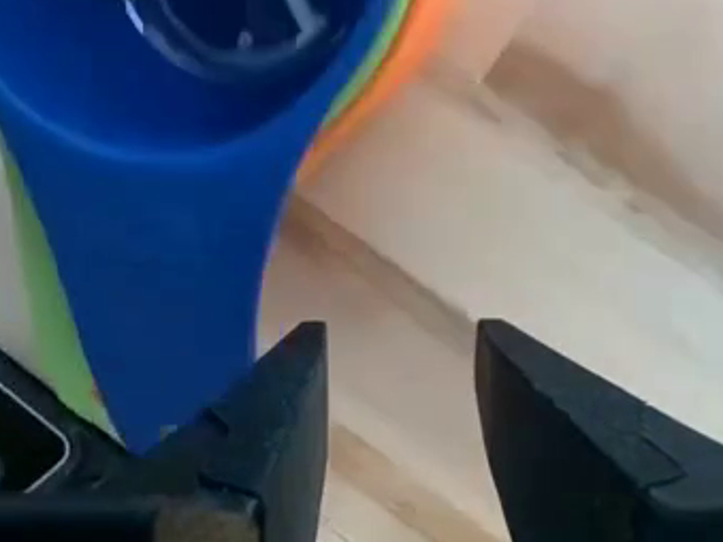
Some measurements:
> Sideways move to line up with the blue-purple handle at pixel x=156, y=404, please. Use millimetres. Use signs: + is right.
-44
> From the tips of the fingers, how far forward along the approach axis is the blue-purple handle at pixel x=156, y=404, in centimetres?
0.8
